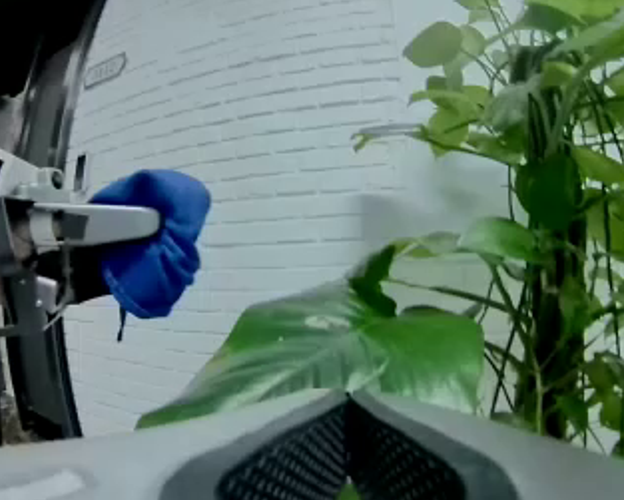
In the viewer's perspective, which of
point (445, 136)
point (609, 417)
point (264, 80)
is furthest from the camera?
point (264, 80)

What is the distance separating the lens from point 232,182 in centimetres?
88.4

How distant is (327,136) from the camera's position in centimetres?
80.7

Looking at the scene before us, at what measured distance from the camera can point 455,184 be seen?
70.7cm

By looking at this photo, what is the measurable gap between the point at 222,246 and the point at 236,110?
0.424 meters

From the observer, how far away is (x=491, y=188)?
679 mm

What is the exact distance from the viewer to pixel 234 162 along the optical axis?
34.82 inches

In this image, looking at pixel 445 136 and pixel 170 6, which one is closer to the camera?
pixel 445 136

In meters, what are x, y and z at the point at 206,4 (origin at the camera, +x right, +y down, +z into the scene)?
(-0.434, -0.935, 0.946)

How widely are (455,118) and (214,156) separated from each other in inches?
27.59

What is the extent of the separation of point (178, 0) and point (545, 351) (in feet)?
5.291

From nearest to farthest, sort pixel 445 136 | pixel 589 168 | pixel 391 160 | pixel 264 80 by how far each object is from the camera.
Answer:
pixel 589 168 → pixel 445 136 → pixel 391 160 → pixel 264 80

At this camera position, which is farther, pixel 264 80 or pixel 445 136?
pixel 264 80

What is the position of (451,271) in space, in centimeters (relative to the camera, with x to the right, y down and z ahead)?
(35.5, 5.8, 71.2)

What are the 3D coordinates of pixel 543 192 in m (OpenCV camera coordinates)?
(0.249, -0.063, 0.265)

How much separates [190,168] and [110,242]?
78.5cm

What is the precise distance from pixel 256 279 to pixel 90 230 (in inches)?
25.67

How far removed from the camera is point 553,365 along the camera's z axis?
12.61 inches

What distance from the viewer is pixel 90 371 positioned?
3.375 feet

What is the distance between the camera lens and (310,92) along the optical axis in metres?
0.824

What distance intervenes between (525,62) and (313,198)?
0.586 m

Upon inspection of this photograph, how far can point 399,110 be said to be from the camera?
0.751 m

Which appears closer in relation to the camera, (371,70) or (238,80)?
(371,70)
